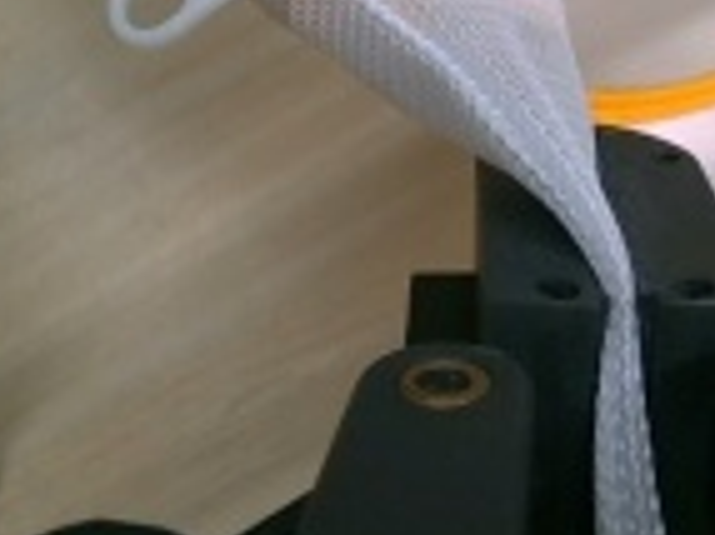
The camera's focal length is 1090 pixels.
camera depth of the spot at (x=707, y=487):
3.2 inches
the spot at (x=562, y=412) distance from viewpoint:
3.3 inches
range to the spot at (x=457, y=327):
3.7 inches
sensor-to-spot at (x=57, y=122) distance:
6.0 inches
spatial distance the spot at (x=447, y=432) to the spot at (x=392, y=197):
3.2 inches
camera depth of the spot at (x=682, y=532):
3.3 inches
the spot at (x=447, y=432) depth:
2.8 inches
